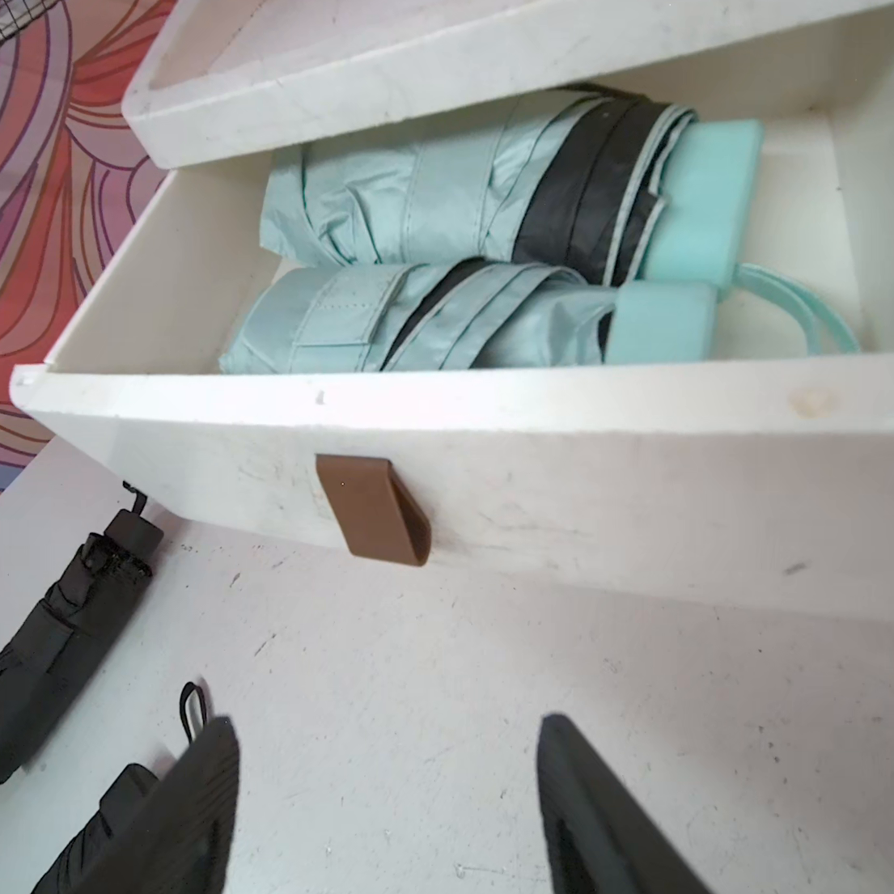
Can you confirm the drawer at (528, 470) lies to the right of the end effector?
Yes.
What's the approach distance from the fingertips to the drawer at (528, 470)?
0.039 metres.
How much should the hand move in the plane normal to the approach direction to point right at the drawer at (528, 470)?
0.029 metres right, then 0.029 metres up.
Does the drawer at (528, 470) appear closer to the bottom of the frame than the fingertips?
No.
